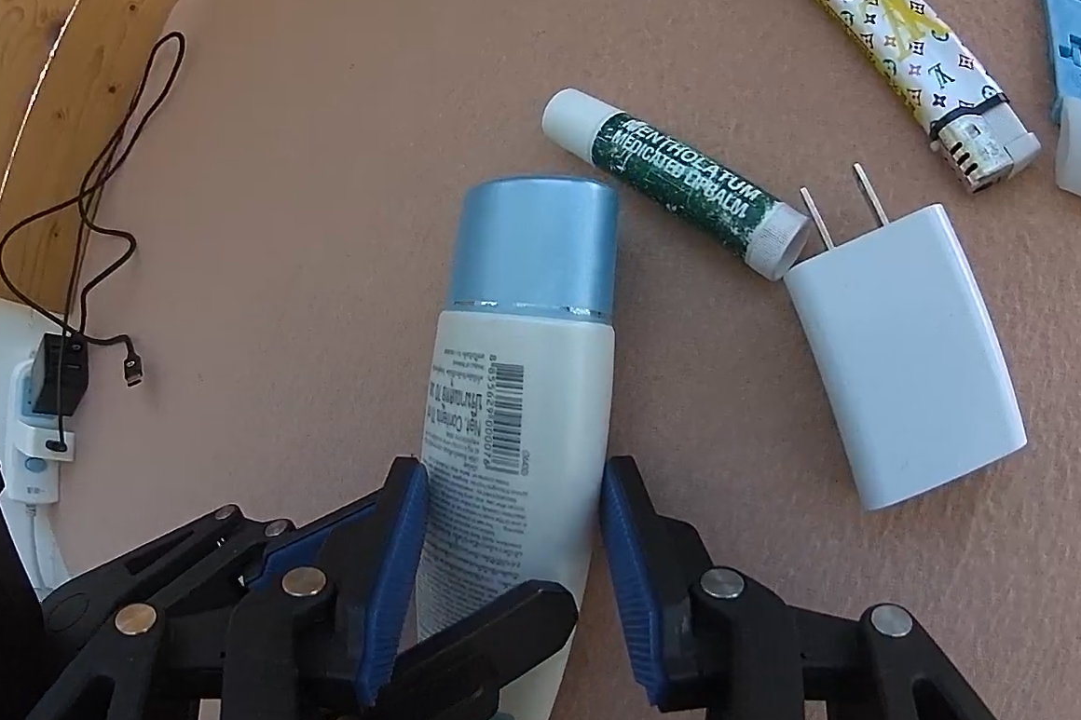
**Question:** If the photo were mistakenly rotated 180 degrees and then flipped top-to-bottom, which side of centre would the white charger plug be on, left or right?
1: right
2: left
**Answer:** 2

**Question:** Seen from the camera, in which direction would pushing the white charger plug sideways first bring it nearer to the green lip balm: right or left?
1: right
2: left
**Answer:** 2

**Question:** If this picture were projected onto a translucent screen, which side would the patterned lighter be on for someone watching from behind it: left or right?
1: right
2: left
**Answer:** 2

**Question:** If you traced a finger across the picture starting from its right side, would it hit the power strip after the green lip balm?
1: no
2: yes
**Answer:** 2

**Question:** From the camera's view, does putting your hand on the left side of the power strip and pushing move the power strip toward the blue cap seen at <535, 249>?
1: yes
2: no
**Answer:** 1

**Question:** Sorting detections by x ascending, would the patterned lighter come before or after an object sitting exactly at the image centre?
1: before
2: after
**Answer:** 2

